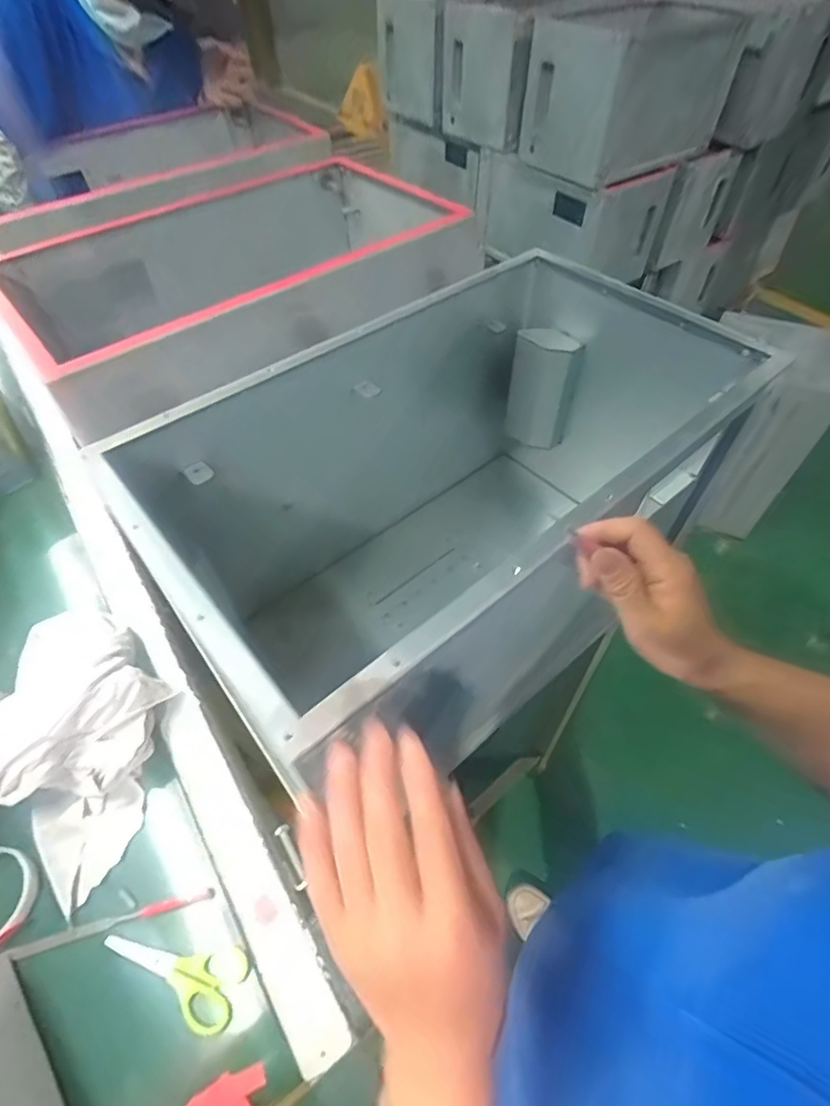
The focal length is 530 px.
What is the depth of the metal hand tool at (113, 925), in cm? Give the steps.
Edge pixels: (11, 954), (216, 892)
True size parallel to the image plane ~ 19.2 cm
Apparent size = sqrt((216 - 11)**2 + (954 - 892)**2) = 214 px
Depth = focal length * true size / apparent size = 530 * 19.2 / 214 = 47.6 cm
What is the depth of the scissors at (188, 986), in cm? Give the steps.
Edge pixels: (103, 943), (248, 959)
True size parallel to the image plane ~ 12.5 cm
Apparent size = sqrt((248 - 103)**2 + (959 - 943)**2) = 146 px
Depth = focal length * true size / apparent size = 530 * 12.5 / 146 = 45.4 cm
